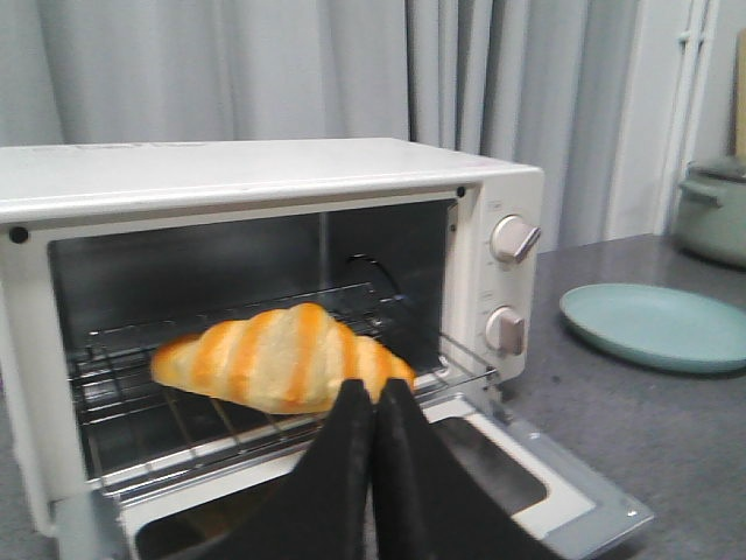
width (the bread): 0.062 m
further back: the oven or the bread: the oven
the bread tip-to-tip length: 0.131 m
the plate depth from viewpoint: 0.601 m
